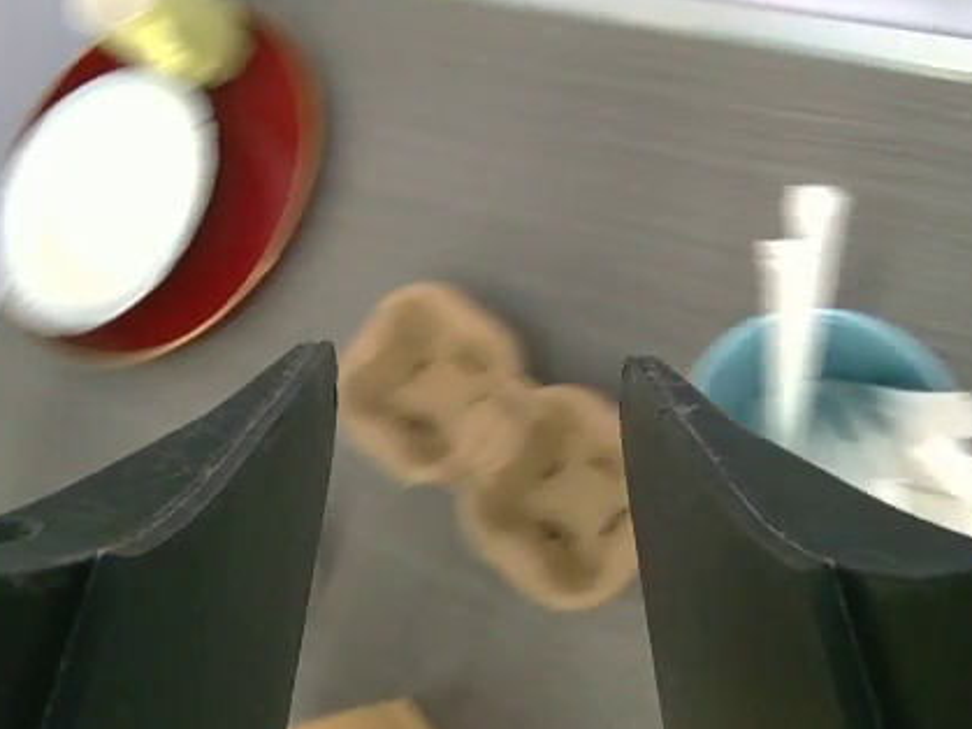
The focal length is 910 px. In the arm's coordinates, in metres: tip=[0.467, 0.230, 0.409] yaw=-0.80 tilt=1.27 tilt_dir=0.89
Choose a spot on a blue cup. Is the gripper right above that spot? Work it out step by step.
Blue cup: at (866, 351)
Spot straight below the gripper: (739, 552)
Error right in the picture ≈ 0.071 m
Error up in the picture ≈ 0.065 m
Picture right, in the arm's axes = (cos(yaw), sin(yaw)) = (cos(-0.80), sin(-0.80)) = (0.697, -0.717)
Picture up, in the arm's axes = (-sin(yaw), cos(yaw)) = (0.717, 0.697)
Move = error right × picture right + error up × picture up = 0.071 × (0.697, -0.717) + 0.065 × (0.717, 0.697) = (0.096, -0.006) m
New position = tip + move = (0.467, 0.230) + (0.096, -0.006) = (0.563, 0.224) m
Distance to move = √(0.096² + (-0.006)²) = 0.096 m
Lined up (within 0.02 m)? 0.096 ≥ 0.02, so no
